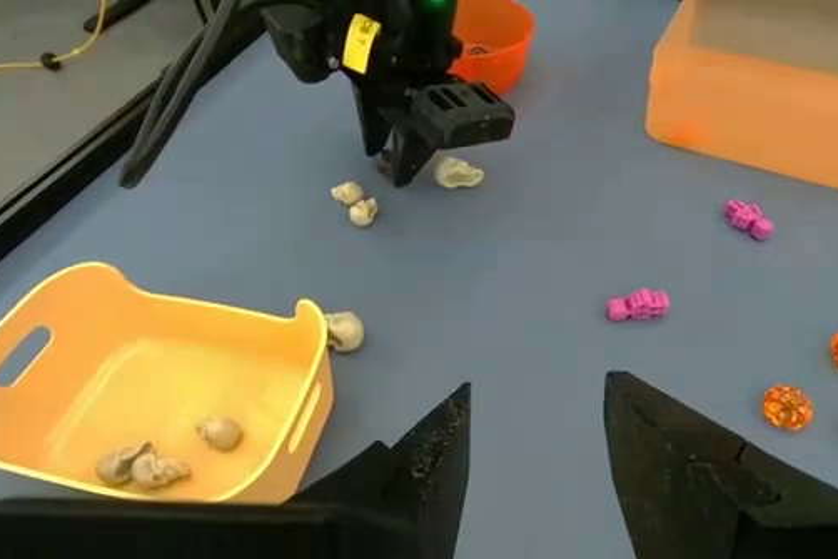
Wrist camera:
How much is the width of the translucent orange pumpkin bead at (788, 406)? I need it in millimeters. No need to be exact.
Roughly 24mm

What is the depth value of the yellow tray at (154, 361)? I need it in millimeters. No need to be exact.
Roughly 302mm

